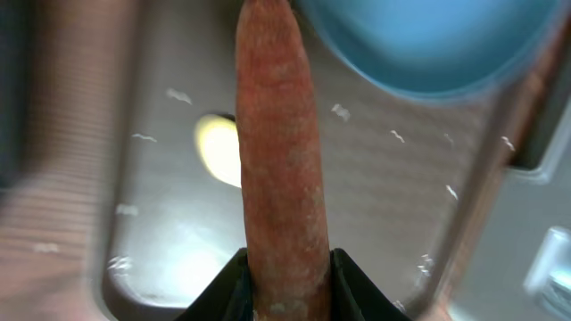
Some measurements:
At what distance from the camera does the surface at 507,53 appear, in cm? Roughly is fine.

19

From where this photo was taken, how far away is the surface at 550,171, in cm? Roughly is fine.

24

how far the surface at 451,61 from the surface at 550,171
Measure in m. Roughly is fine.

0.14

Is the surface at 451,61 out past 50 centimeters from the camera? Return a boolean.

False

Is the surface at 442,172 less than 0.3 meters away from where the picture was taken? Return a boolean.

True

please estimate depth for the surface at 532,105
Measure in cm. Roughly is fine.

26

